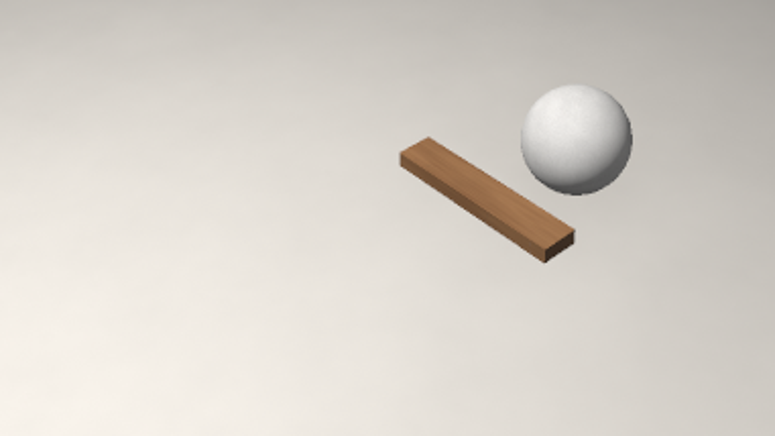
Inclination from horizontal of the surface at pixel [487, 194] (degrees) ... 1
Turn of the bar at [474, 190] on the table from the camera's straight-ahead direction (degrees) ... 36
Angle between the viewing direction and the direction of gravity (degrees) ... 50
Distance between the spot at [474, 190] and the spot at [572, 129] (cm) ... 6
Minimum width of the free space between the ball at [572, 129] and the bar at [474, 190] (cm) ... 1
